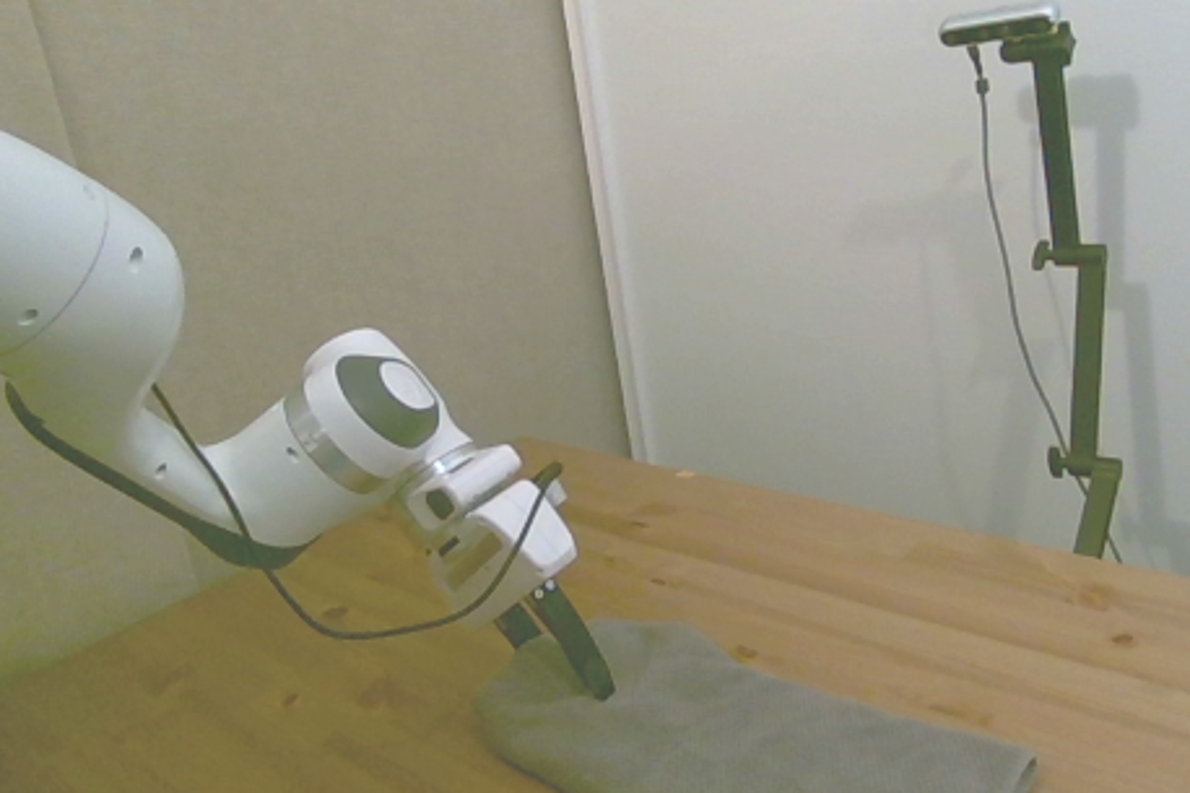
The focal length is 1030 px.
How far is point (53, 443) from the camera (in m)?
0.602
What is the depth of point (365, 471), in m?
0.726
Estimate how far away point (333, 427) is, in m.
0.712
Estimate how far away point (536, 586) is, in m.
0.780
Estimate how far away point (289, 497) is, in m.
0.719
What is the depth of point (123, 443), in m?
0.620
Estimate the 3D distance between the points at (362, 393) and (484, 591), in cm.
20.9
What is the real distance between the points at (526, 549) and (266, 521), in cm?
18.1
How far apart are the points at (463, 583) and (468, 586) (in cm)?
0.8
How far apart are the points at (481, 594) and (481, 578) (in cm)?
2.1
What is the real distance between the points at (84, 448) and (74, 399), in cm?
5.7
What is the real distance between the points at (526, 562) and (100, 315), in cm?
34.0
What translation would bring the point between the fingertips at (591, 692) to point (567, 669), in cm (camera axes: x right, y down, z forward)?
-2.2, -0.9, 2.9
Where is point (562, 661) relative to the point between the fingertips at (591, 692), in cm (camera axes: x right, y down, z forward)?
-2.6, -1.5, 3.0
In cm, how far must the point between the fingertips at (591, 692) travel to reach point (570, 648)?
5.8
